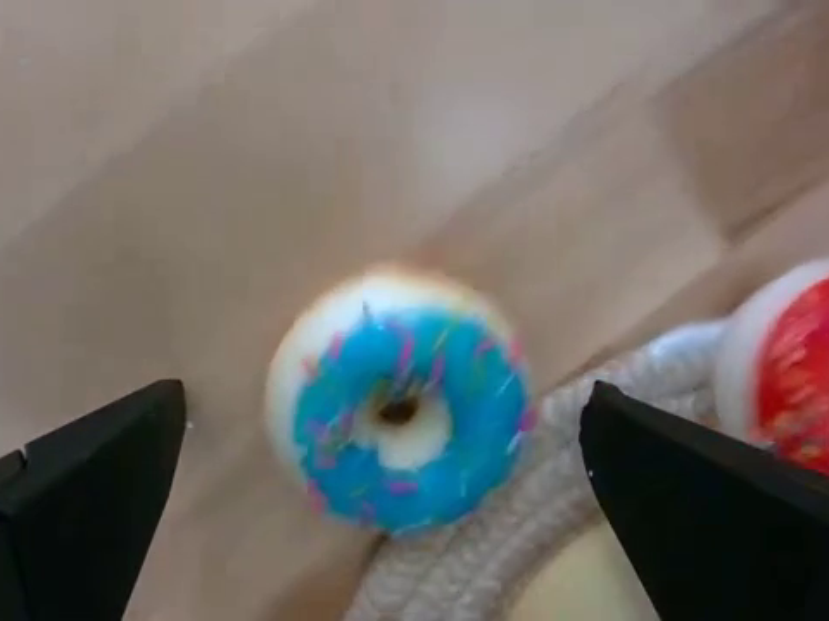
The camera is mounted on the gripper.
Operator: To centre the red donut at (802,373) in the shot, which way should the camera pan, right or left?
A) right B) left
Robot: A) right
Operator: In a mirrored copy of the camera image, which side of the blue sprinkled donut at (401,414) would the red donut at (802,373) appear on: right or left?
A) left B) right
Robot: A) left
